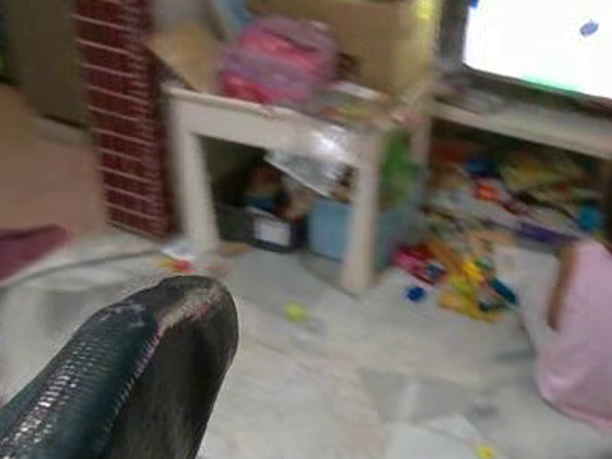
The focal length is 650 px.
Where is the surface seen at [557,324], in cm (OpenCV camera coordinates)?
(45.3, 17.1, 112.7)

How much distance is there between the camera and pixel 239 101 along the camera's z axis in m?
1.335

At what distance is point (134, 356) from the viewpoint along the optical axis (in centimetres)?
7.1

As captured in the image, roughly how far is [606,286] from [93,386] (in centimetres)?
106.6

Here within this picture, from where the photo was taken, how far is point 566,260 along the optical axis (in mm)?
1102

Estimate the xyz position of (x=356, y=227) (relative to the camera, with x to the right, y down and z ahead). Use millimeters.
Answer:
(107, -5, 1362)

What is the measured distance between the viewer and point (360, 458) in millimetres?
1047

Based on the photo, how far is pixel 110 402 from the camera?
6.7 centimetres

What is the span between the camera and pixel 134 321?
0.250 feet

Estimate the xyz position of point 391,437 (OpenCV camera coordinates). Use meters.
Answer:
(0.145, 0.353, 1.083)

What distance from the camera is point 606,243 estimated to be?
40.05 inches

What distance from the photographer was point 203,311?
0.090m

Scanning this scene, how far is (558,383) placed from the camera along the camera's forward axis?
1.109 metres
